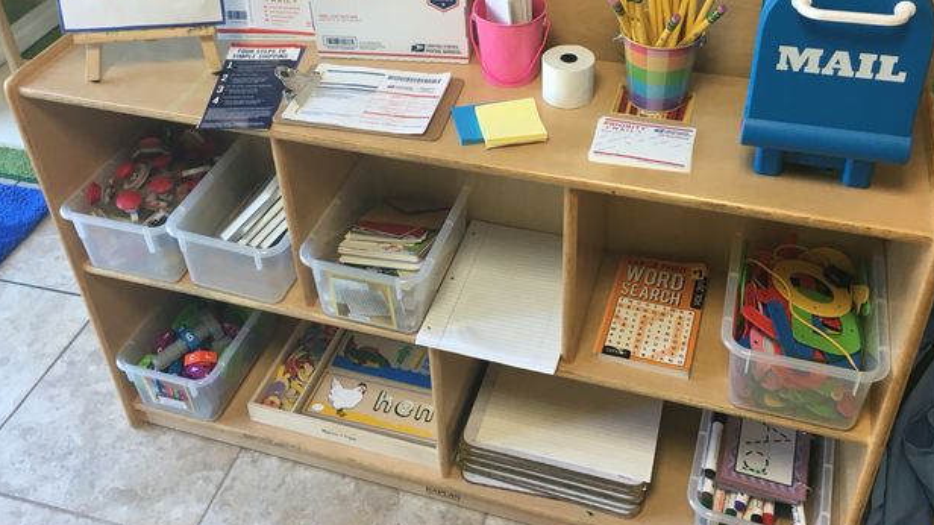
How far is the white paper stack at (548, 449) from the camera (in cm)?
170.0
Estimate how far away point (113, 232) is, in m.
1.705
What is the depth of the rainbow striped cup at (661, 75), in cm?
135.7
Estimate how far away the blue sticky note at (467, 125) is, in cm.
138.4
